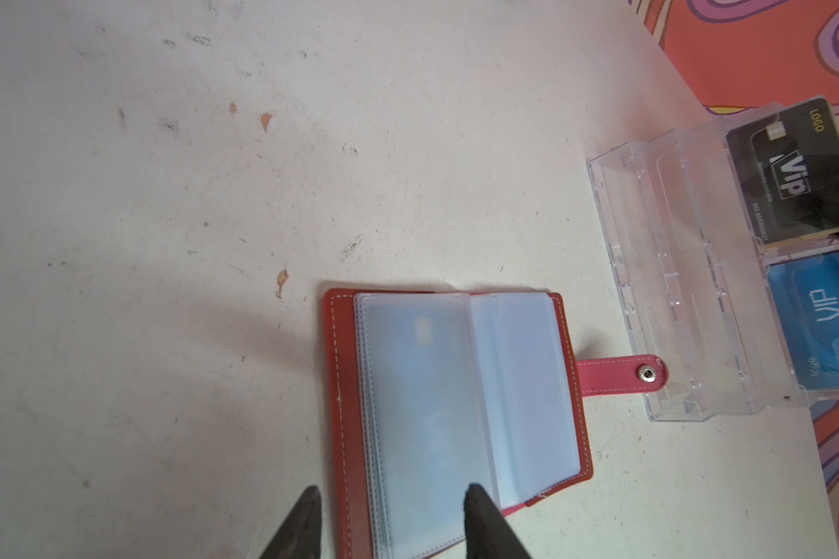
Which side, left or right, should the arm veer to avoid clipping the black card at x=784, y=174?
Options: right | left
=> left
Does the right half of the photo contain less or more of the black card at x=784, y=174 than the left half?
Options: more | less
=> more
